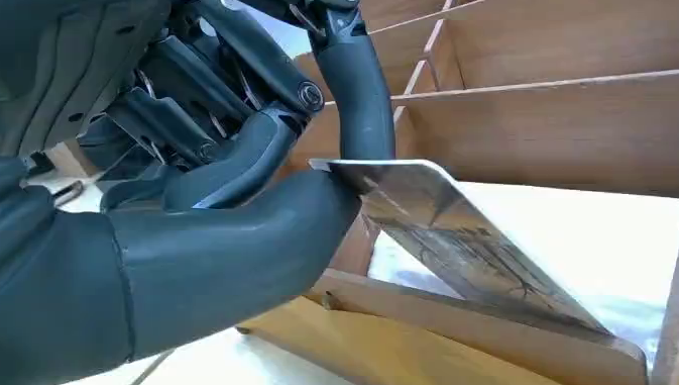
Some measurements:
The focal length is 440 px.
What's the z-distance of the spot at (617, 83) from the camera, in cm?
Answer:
13.5
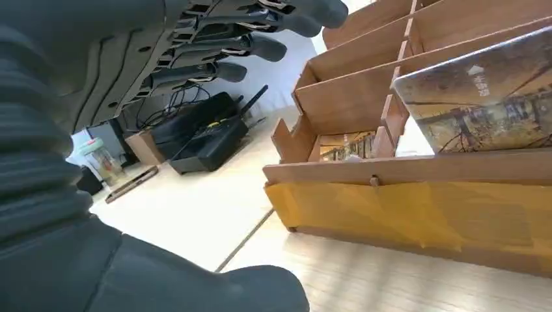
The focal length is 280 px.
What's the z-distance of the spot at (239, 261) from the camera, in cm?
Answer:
24.9
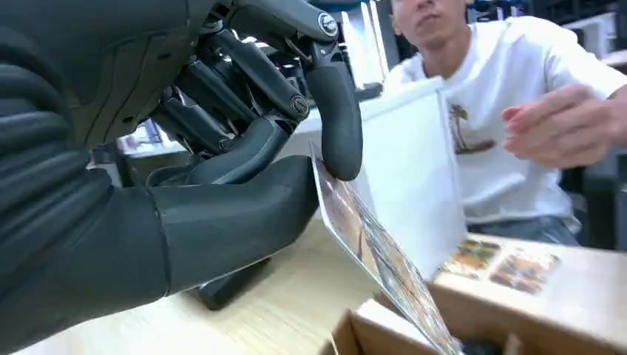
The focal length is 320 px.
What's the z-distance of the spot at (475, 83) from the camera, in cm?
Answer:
59.2
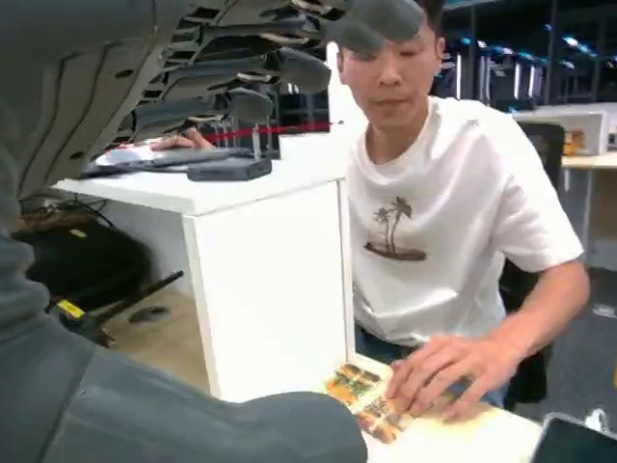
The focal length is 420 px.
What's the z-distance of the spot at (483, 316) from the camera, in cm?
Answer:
69.4
